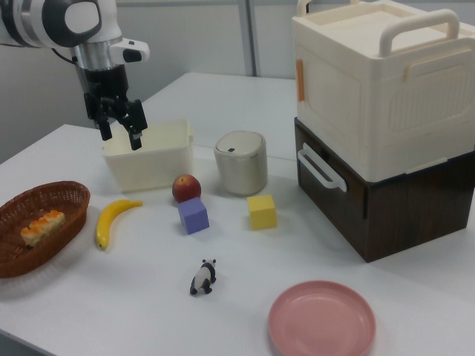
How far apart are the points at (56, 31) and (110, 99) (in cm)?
19.1
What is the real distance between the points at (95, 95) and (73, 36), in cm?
15.0
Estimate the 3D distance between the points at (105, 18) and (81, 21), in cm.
7.1
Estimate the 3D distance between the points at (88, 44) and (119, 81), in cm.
8.7
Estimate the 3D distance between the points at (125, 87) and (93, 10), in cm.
16.0
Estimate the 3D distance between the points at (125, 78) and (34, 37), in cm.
18.4
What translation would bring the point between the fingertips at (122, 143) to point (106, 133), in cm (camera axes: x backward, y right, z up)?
-1.5, -3.7, 2.1
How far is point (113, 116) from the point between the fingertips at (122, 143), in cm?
6.9
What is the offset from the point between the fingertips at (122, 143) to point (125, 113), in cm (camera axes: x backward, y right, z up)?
4.9, 2.0, 5.4
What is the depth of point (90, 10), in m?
0.724
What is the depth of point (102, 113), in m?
0.894
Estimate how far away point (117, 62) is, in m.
0.814
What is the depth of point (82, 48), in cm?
79.3
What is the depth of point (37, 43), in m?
0.722
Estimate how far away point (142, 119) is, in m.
0.865
